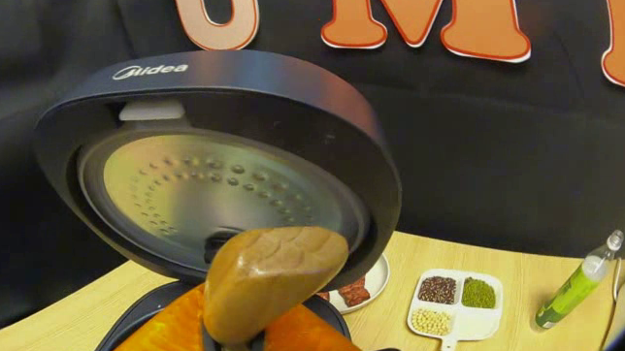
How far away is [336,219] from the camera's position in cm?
18.2

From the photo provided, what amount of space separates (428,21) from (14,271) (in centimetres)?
139.0

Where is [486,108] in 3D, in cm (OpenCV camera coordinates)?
(32.1, -12.0, 48.3)

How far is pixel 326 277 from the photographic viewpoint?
0.287 feet

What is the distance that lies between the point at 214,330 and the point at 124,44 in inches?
39.83

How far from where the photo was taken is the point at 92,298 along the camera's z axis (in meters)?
0.411

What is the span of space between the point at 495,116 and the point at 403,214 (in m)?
0.305

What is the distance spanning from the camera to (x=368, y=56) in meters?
0.534

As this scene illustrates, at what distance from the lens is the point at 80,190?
0.530 feet

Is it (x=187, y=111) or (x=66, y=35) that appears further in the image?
(x=66, y=35)

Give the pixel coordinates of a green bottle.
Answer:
[573, 292]

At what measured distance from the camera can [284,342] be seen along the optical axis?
96 mm

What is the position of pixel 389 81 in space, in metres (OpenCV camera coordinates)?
(0.151, -0.188, 0.543)

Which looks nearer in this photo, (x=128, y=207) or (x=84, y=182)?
(x=84, y=182)

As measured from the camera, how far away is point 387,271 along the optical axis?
19.48 inches

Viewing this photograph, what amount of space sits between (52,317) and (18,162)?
1.794 feet

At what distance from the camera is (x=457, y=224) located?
61.3 cm

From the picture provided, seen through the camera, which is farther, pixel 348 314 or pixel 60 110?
pixel 348 314
